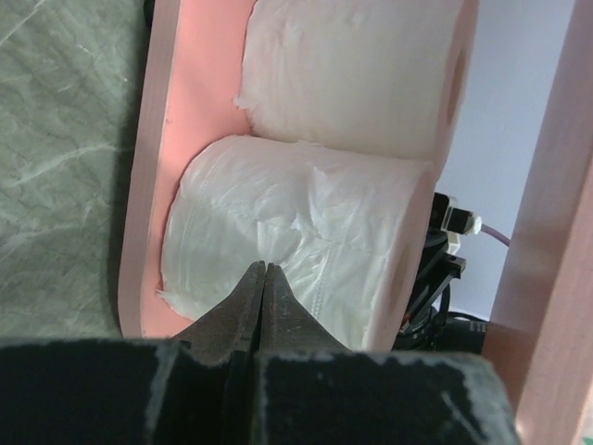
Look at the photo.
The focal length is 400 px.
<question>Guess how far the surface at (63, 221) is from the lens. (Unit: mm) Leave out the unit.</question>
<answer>169</answer>
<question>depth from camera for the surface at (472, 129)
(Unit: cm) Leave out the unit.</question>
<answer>54.3</answer>
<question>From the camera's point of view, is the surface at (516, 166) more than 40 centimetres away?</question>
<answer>yes</answer>
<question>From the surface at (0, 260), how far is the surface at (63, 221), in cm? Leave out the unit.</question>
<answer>2.8</answer>
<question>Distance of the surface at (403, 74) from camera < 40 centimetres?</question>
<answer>yes</answer>
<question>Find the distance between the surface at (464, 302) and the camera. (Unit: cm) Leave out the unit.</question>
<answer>91.8</answer>
